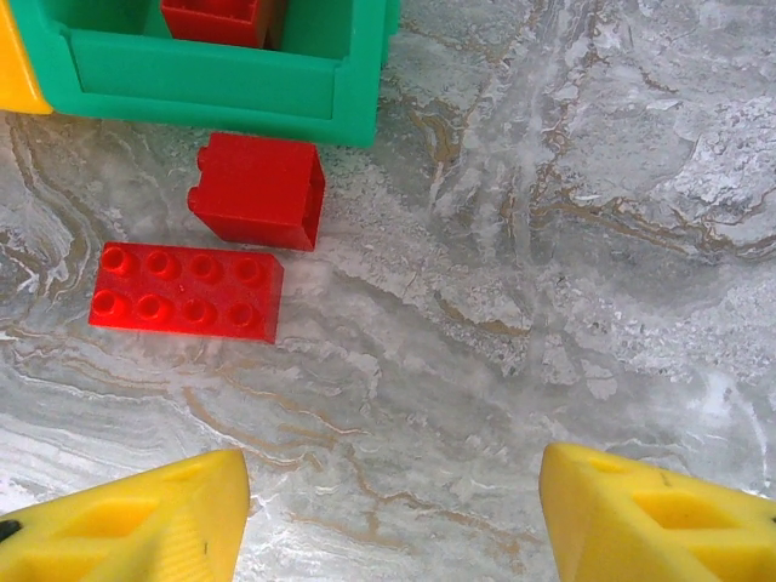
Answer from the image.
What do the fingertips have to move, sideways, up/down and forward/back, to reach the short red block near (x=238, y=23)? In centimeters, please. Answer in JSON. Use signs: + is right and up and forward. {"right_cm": -5.2, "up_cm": 8.6, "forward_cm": 11.5}
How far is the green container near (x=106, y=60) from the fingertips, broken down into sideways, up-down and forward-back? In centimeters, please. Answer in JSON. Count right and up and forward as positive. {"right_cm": -9.8, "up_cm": 7.5, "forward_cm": 11.1}
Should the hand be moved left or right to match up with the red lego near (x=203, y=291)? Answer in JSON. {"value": "left"}
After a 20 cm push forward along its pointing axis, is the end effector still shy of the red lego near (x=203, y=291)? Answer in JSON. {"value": false}
